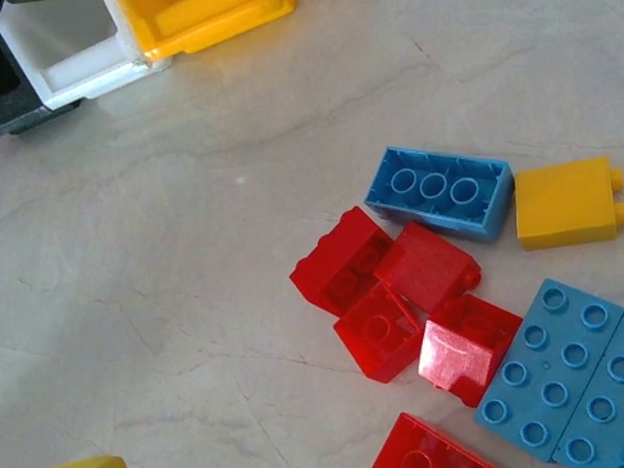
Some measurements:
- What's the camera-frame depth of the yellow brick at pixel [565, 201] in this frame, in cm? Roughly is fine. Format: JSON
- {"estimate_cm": 21}
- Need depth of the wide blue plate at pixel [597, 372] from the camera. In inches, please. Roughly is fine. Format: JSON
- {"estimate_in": 7}
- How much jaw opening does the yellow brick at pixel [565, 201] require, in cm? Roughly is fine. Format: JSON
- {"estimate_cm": 4}
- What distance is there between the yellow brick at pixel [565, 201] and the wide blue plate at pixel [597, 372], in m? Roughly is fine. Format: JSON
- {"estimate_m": 0.07}
